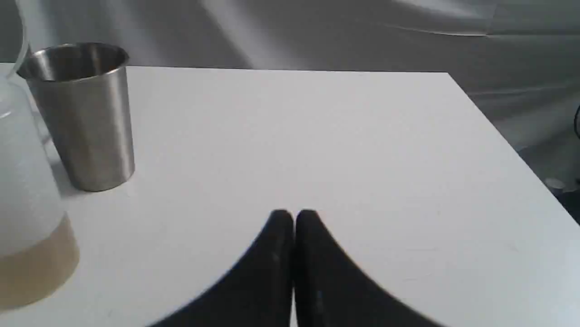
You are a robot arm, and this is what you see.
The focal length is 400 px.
Give the pixel coordinates of any cup. column 84, row 116
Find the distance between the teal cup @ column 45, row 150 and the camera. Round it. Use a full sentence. I can't tell, because I don't see any teal cup.
From the camera's point of view, is the spot at column 157, row 139 more than 30 cm away? Yep
